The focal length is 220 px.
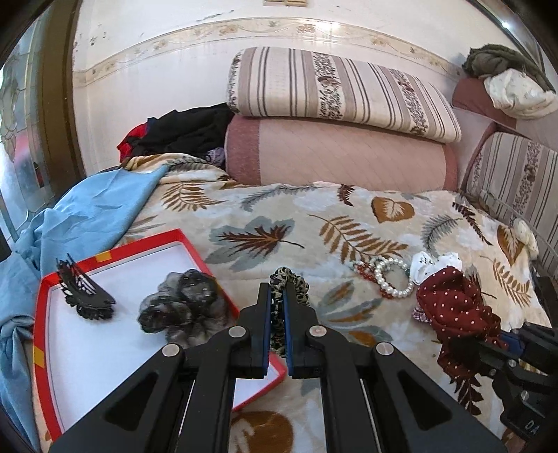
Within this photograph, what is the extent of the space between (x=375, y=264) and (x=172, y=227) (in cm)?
35.4

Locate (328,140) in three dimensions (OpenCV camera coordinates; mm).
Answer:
(136, -237, 547)

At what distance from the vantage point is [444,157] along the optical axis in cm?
55.9

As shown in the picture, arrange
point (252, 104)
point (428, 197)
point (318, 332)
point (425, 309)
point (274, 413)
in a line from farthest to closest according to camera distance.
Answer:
point (428, 197) > point (252, 104) > point (274, 413) > point (425, 309) > point (318, 332)

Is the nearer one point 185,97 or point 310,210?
point 310,210

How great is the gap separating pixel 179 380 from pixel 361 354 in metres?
0.068

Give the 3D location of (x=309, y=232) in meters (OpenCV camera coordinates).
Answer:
(0.052, 0.011, 0.369)

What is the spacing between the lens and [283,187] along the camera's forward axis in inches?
20.90

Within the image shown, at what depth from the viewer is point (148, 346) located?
168 millimetres

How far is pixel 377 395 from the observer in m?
0.050

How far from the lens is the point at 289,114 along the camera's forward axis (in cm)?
51.4

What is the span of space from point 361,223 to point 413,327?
23.1 cm

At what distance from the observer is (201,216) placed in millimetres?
404

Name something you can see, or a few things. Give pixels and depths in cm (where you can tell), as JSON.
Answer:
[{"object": "leopard-print scrunchie", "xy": [284, 275], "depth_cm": 12.3}, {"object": "pink bolster", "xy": [334, 153], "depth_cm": 55.7}, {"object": "striped pillow", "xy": [334, 90], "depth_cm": 47.3}, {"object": "leaf-print bedspread", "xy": [279, 223], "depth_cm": 39.3}, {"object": "blue cloth", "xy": [90, 216]}, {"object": "black gauzy scrunchie", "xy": [184, 308], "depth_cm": 17.1}]

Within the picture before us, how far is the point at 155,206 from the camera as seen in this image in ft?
1.389

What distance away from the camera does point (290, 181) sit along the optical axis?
589 mm

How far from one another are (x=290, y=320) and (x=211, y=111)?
75.1cm

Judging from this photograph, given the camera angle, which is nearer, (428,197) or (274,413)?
(274,413)
